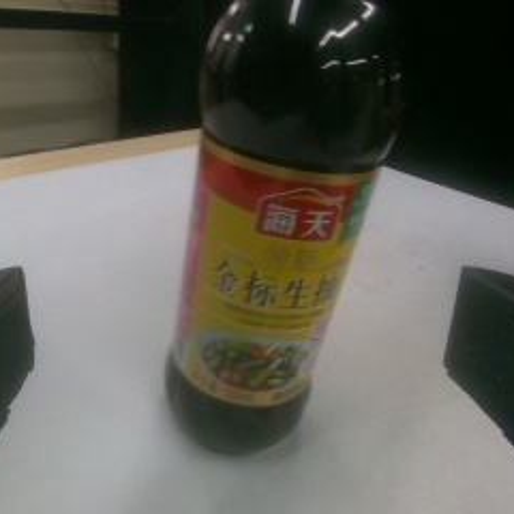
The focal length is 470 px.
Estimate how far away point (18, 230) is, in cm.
34.6
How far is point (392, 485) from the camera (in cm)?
19.8
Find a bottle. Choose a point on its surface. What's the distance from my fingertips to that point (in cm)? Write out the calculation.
Where the fingertips would meet: at (230, 288), depth ≈ 11.4 cm
Bottle: at (298, 76), depth ≈ 12.1 cm
Forward = object depth - fingertip depth = 12.1 - 11.4 = 0.7 cm
Right of the fingertips ≈ 1.9 cm
Down from the fingertips ≈ -5.5 cm
Total distance = √(forward² + right² + down²) = √(0.7² + 1.9² + (-5.5)²) = 5.9 cm
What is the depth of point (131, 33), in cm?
150.8
